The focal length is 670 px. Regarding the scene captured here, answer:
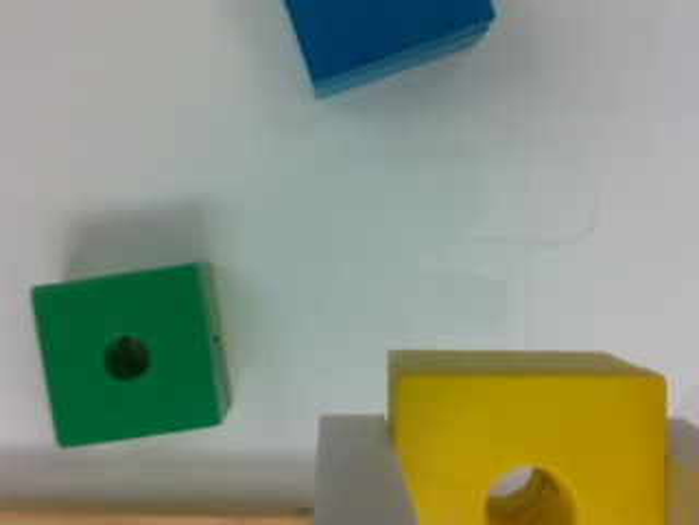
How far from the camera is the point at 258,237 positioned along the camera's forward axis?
0.888 ft

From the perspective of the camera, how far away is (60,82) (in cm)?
26.5

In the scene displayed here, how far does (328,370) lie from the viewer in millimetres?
274

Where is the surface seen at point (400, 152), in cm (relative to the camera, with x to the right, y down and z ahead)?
(2.0, -4.4, 27.0)

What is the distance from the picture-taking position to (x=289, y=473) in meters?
0.28

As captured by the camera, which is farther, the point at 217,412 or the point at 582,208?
the point at 582,208

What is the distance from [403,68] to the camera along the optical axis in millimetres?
264

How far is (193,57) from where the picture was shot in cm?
26.6

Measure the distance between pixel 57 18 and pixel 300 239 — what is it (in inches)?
5.02

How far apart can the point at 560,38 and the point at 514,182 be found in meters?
0.06

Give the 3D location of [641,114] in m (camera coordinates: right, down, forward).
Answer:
(0.116, -0.059, 0.271)

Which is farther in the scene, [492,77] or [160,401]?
[492,77]

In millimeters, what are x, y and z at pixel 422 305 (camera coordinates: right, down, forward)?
(29, 18, 273)

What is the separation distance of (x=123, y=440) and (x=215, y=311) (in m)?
0.06

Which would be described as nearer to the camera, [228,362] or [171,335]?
[171,335]

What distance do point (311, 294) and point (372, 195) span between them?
0.154 ft

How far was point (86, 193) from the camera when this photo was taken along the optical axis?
268 mm

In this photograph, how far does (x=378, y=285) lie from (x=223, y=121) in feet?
0.30

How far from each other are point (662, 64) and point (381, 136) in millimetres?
116

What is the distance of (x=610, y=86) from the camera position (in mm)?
271

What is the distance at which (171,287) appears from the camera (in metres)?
0.24
